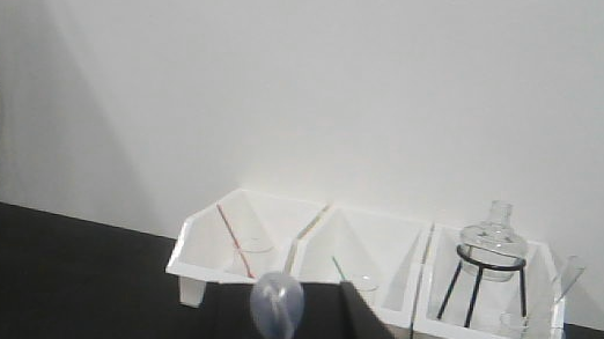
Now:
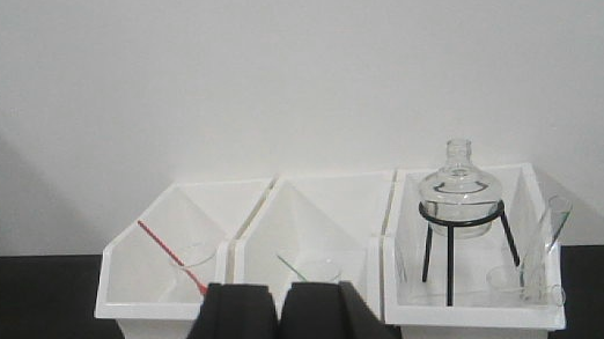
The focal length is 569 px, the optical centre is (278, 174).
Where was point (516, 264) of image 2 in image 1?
[523, 315]
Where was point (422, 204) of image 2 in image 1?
[461, 246]
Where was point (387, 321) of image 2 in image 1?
[414, 327]
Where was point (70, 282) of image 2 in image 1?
[127, 249]
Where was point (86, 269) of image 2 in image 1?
[141, 242]
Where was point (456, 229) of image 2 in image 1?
[485, 270]
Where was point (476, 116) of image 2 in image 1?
[511, 193]
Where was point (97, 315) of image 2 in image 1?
[168, 270]
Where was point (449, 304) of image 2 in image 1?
[467, 327]
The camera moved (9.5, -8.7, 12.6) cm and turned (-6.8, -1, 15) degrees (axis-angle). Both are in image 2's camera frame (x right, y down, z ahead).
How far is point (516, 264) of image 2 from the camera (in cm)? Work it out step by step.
In image 1: (523, 315)
Lens distortion: small
Without the rotation = (523, 315) rotated by (6.8, 1, -15) degrees = (550, 178)
Disparity in y = 178 - 264 = -86 px
Pixels from centre = 178 - 174 = 4 px
Depth = (focal length * move down - pixels from centre * move ahead) / disparity = (569 * (-8.7) - 4 * 12.6) / (-86) = (-4950.3 - 50.4) / (-86) = -5000.7 / (-86) = 58.1 cm
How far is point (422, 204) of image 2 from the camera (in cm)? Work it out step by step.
In image 1: (461, 246)
Lens distortion: small
Without the rotation = (461, 246) rotated by (6.8, 1, -15) degrees = (475, 128)
Disparity in y = 128 - 204 = -76 px
Pixels from centre = 128 - 174 = -46 px
Depth = (focal length * move down - pixels from centre * move ahead) / disparity = (569 * (-8.7) - (-46) * 12.6) / (-76) = (-4950.3 - (-579.6)) / (-76) = -4370.7 / (-76) = 57.5 cm
